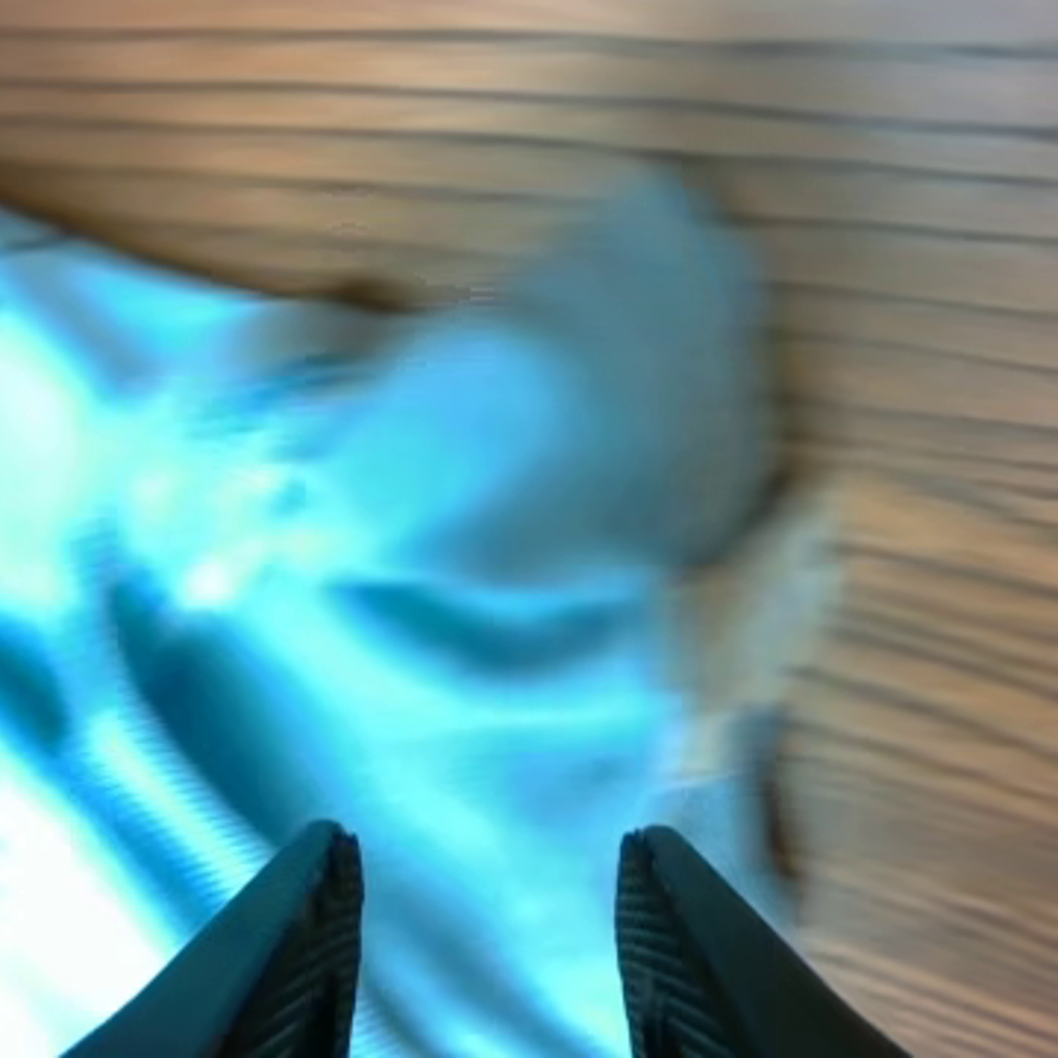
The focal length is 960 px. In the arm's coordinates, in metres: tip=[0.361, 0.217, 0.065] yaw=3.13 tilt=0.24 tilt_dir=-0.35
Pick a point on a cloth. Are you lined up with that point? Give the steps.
Cloth: pixel (195, 586)
Spot straight below the gripper: (570, 622)
Offset right in the image ≈ -0.061 m
Offset up in the image ≈ 0.002 m
Image right, in the arm's axes = (cos(yaw), sin(yaw)) = (cos(3.13), sin(3.13)) = (-1.000, 0.012)
Image up, in the arm's axes = (-sin(yaw), cos(yaw)) = (-0.012, -1.000)
Move = offset right · image right + offset up · image up = -0.061 · (-1.000, 0.012) + 0.002 · (-0.012, -1.000) = (0.061, -0.003) m
New position = tip + move = (0.361, 0.217) + (0.061, -0.003) = (0.422, 0.214) m
Distance to move = √(0.061² + (-0.003)²) = 0.061 m
Lined up (within 0.02 m)? 0.061 ≥ 0.02, so no
